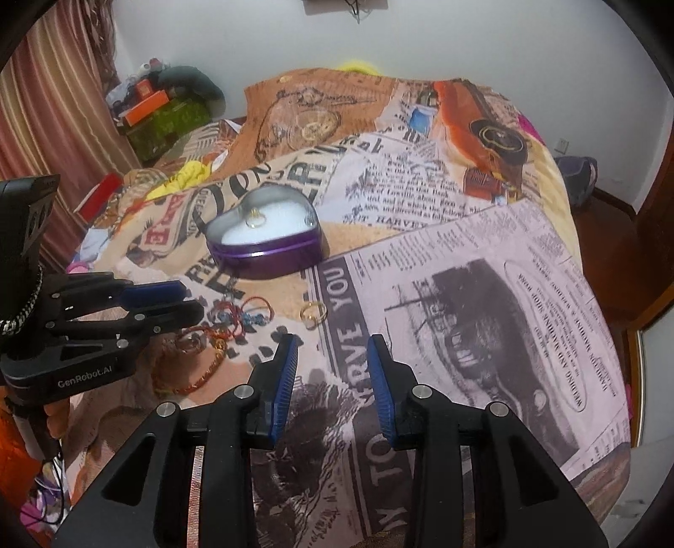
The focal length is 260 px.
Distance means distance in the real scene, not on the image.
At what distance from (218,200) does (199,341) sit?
0.728ft

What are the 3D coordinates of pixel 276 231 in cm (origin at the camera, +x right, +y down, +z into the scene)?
(-4.4, -4.1, 21.8)

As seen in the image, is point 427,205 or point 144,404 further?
point 427,205

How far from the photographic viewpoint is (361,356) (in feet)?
0.505

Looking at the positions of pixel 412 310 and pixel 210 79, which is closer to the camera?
pixel 412 310

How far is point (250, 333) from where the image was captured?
174 millimetres

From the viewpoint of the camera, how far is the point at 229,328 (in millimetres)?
177

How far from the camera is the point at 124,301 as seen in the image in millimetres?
132

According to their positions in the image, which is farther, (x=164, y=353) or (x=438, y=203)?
(x=438, y=203)

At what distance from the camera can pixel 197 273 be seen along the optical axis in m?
0.216

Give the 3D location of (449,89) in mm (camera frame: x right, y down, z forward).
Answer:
(327, -510, 507)

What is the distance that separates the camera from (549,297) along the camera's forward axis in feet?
0.481

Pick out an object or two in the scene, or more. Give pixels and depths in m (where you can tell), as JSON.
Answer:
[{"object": "gold ring", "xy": [256, 220]}, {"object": "striped curtain", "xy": [51, 127]}, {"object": "purple heart-shaped tin", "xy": [270, 255], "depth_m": 0.196}, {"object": "newspaper-print bedspread", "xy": [464, 253], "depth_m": 0.194}, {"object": "beaded orange-gold bracelet", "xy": [198, 380]}]

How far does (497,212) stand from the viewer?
22.0cm

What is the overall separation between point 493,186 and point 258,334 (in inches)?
11.27

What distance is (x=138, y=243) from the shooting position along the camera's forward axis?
0.288 meters

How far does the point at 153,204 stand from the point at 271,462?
1.339 ft

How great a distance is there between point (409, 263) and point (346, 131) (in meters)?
0.375
